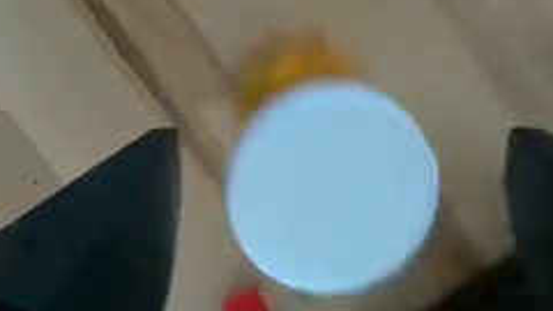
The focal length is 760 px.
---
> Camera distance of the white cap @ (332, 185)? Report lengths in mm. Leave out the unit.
155
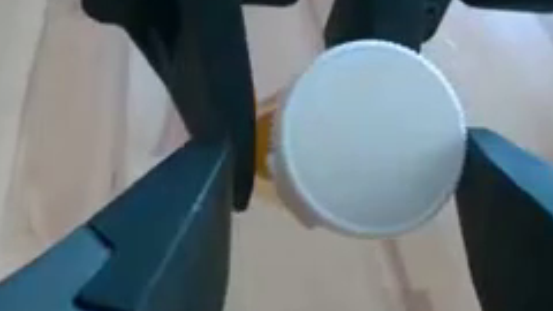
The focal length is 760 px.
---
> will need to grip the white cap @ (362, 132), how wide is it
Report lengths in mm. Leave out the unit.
27
